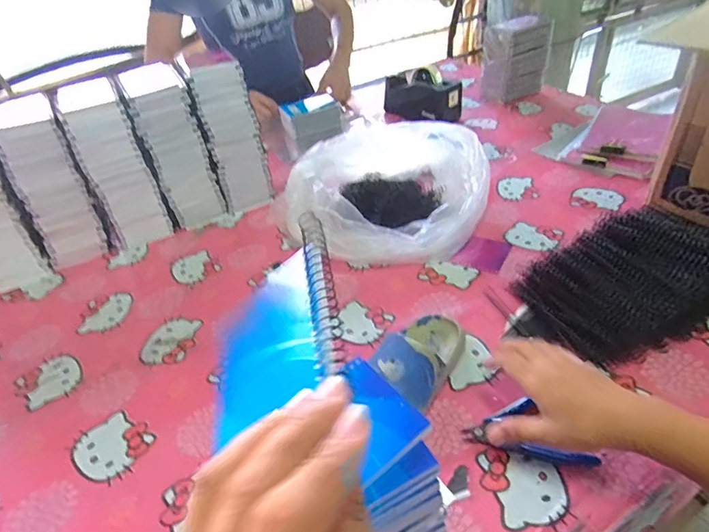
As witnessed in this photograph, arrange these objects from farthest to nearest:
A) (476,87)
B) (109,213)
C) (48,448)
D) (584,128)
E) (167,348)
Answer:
(476,87) → (584,128) → (109,213) → (167,348) → (48,448)

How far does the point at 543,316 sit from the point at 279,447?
0.49 meters

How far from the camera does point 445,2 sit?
213.1cm

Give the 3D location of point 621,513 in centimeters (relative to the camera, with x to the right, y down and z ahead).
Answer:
(23.1, 21.5, 39.4)

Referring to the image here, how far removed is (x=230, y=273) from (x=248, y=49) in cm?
84.7

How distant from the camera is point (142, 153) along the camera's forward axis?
74.4 centimetres

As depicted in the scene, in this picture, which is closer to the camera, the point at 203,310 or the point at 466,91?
the point at 203,310

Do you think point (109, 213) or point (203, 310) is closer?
point (203, 310)

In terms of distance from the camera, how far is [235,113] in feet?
2.56

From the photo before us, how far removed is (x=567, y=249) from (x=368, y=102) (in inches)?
36.04

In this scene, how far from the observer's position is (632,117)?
3.053 ft

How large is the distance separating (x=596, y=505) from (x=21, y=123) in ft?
2.85

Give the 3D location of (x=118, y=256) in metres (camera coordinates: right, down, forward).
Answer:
(-0.414, -0.017, 0.799)

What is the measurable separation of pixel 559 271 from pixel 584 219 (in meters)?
0.22

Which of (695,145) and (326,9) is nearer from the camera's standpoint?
(695,145)

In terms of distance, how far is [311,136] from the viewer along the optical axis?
1.11 m

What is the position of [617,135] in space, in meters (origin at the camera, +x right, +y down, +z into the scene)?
(0.532, -0.264, 0.923)

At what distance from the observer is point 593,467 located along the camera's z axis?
420 mm

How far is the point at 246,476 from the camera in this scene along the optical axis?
0.452 feet

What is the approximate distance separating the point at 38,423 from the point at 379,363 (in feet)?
1.35

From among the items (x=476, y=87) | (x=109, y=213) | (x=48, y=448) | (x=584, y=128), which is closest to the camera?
(x=48, y=448)

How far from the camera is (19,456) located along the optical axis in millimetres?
508

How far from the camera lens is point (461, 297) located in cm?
63.0
